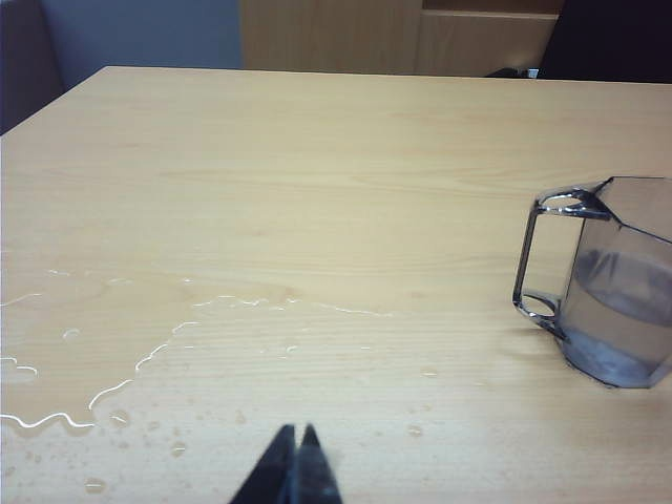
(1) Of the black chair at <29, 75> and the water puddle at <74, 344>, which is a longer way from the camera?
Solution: black chair
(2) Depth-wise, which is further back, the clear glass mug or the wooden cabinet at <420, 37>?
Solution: wooden cabinet
